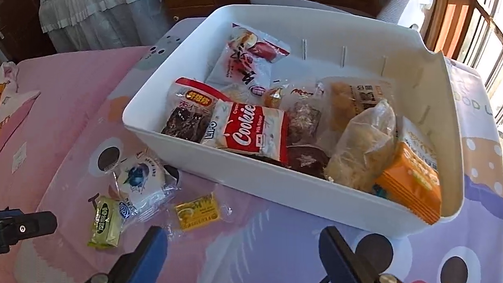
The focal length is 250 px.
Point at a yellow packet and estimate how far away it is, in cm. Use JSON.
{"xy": [199, 210], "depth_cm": 23.6}
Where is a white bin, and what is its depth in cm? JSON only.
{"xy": [282, 186], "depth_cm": 19.0}
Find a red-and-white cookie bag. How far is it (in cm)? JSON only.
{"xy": [250, 134], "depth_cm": 22.5}
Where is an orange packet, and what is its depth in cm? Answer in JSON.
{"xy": [411, 184], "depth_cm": 12.8}
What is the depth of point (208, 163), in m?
0.215
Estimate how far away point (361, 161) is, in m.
0.165
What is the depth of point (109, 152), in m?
0.331
